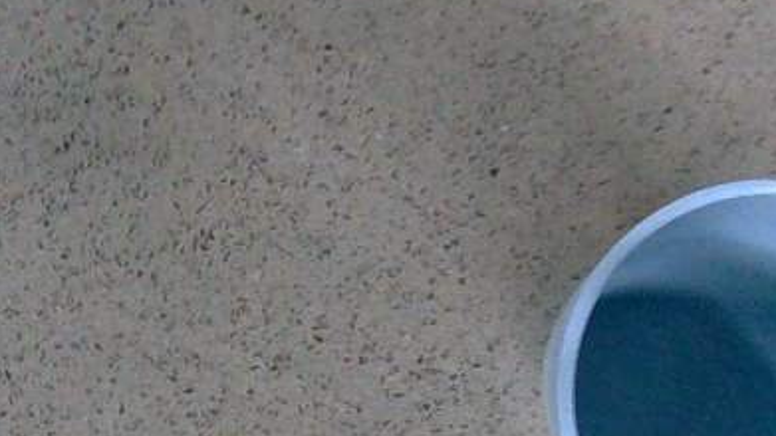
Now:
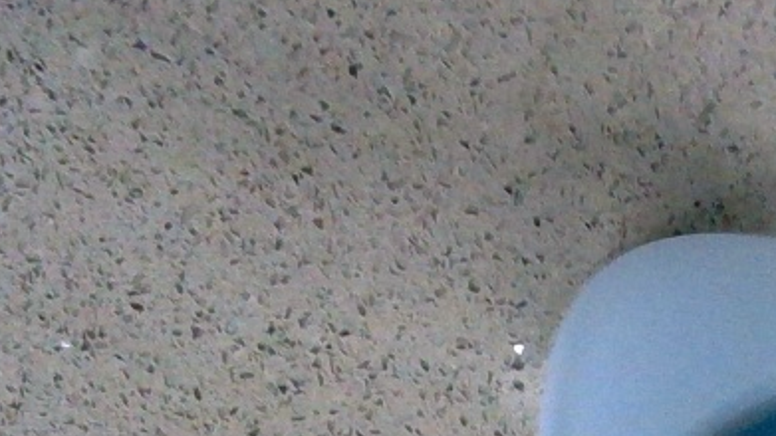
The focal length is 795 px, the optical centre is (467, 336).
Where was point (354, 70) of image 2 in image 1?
[492, 173]
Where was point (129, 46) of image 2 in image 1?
[328, 148]
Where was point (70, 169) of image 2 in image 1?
[276, 234]
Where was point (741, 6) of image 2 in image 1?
[773, 141]
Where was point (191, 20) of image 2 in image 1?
[375, 132]
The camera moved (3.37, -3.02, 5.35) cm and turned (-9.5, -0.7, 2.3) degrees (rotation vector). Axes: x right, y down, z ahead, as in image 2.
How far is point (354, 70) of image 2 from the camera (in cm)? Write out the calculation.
Same point in image 1: (492, 173)
Lens distortion: small
With the camera's turn undone = (492, 173) rotated by (9.5, 0.7, -2.3) degrees = (494, 28)
Shift in x = 494 − 354 = 140 px
Pixels from centre = 494 − 467 = 27 px
Depth = (focal length × move right − pixels from centre × move ahead) ÷ shift = (795 × 3.37 − 27 × 5.35) ÷ 140 = (2679.15 − 144.45) ÷ 140 = 2534.7 ÷ 140 = 18.1 cm
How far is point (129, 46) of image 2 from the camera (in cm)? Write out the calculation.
Same point in image 1: (328, 148)
Lens distortion: small
With the camera's turn undone = (328, 148) rotated by (9.5, 0.7, -2.3) degrees = (320, 8)
Shift in x = 320 − 129 = 191 px
Pixels from centre = 320 − 467 = -147 px
Depth = (focal length × move right − pixels from centre × move ahead) ÷ shift = (795 × 3.37 − (-147) × 5.35) ÷ 191 = (2679.15 − (-786.45)) ÷ 191 = 3465.6 ÷ 191 = 18.1 cm
